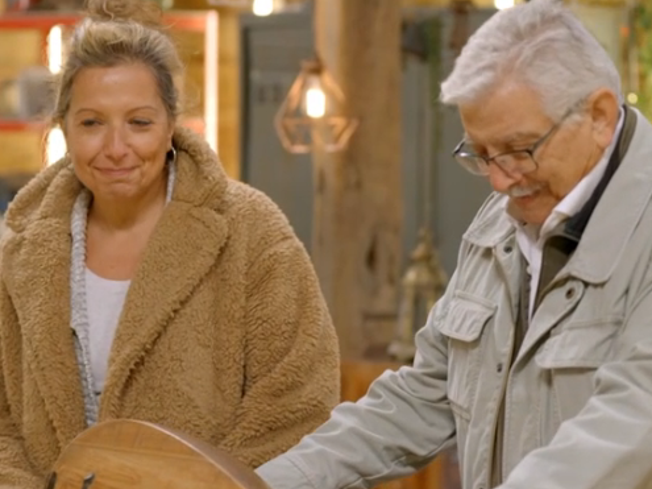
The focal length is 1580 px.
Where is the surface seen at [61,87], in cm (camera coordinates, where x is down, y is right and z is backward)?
(-23, -40, -238)

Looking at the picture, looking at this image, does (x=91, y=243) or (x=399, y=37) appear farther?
(x=399, y=37)

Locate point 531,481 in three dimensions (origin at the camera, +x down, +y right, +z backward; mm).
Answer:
(264, 229, -1759)

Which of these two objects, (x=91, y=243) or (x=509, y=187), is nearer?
(x=509, y=187)

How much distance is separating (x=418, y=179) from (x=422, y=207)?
0.38 feet

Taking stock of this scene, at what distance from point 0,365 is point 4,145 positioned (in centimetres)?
574

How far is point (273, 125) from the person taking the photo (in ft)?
21.2

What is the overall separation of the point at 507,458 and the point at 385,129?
318 cm

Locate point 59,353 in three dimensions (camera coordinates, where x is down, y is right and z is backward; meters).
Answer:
(0.16, -0.40, -2.38)

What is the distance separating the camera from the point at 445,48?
544cm

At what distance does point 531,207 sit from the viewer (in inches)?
75.0

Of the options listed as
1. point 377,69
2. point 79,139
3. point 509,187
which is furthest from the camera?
point 377,69

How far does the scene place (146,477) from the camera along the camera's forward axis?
1980mm

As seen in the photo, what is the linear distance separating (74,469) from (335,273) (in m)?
3.13

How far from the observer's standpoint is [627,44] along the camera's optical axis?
5235 millimetres

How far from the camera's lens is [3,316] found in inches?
97.0

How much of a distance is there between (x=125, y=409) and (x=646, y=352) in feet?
2.93

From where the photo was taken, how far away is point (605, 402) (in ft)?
5.81

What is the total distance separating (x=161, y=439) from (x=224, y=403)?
40cm

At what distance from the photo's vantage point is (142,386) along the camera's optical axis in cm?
237

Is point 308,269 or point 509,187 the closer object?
point 509,187

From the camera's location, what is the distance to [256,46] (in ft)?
21.3

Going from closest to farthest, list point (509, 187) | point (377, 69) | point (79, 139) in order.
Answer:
point (509, 187), point (79, 139), point (377, 69)
